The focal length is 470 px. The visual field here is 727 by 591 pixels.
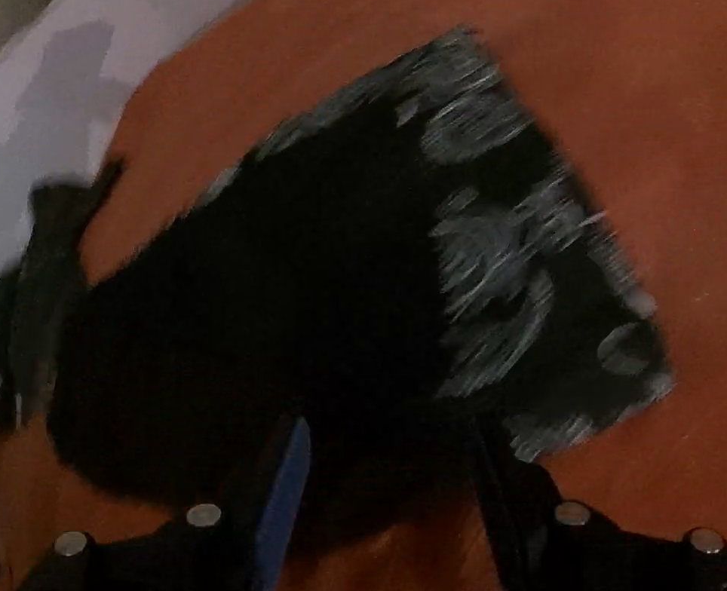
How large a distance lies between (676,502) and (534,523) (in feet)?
0.309

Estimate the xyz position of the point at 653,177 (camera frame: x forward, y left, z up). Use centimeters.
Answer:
(18.2, -13.5, 5.6)

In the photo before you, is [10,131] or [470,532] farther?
[10,131]

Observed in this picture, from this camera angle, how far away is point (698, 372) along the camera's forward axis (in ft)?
0.451

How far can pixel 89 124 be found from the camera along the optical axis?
871mm

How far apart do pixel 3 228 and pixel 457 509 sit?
0.942m

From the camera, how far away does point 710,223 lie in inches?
6.13

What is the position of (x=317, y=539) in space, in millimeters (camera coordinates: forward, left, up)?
(197, 23, -115)

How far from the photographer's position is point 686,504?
0.393 feet

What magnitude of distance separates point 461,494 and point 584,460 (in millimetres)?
51

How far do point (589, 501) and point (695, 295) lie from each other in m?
0.090

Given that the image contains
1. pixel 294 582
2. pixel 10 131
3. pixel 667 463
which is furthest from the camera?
pixel 10 131

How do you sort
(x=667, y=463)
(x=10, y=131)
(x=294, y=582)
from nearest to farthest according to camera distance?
(x=667, y=463) → (x=294, y=582) → (x=10, y=131)

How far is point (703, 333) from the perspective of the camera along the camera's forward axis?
0.142 m

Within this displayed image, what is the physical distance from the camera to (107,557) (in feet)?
0.219

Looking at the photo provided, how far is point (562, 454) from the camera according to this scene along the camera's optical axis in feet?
0.517

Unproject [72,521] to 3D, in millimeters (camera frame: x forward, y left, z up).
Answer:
(356, 293, -221)

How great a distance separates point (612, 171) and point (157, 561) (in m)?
0.231

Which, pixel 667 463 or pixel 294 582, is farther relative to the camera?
pixel 294 582

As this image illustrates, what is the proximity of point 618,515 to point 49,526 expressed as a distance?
0.539 metres

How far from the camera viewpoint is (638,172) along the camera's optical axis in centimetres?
18.9

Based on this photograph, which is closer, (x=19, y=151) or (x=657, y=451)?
(x=657, y=451)

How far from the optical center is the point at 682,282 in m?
0.156
